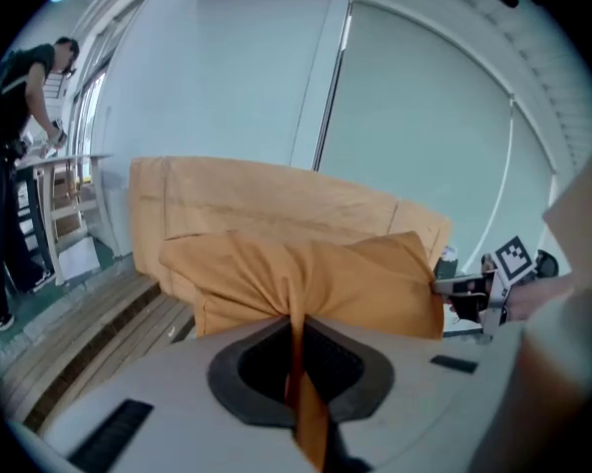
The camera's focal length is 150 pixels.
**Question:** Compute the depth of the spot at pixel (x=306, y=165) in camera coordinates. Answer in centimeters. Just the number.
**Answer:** 64.7

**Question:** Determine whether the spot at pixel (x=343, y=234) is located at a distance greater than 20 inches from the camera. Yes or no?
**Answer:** Yes

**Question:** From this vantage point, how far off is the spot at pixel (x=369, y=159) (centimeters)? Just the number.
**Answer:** 75.6

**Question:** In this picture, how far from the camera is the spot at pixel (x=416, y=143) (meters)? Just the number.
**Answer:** 0.685

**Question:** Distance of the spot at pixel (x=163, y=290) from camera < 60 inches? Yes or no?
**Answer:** Yes

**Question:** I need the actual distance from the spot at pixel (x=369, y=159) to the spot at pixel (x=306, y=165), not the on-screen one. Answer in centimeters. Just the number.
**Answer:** 40.4

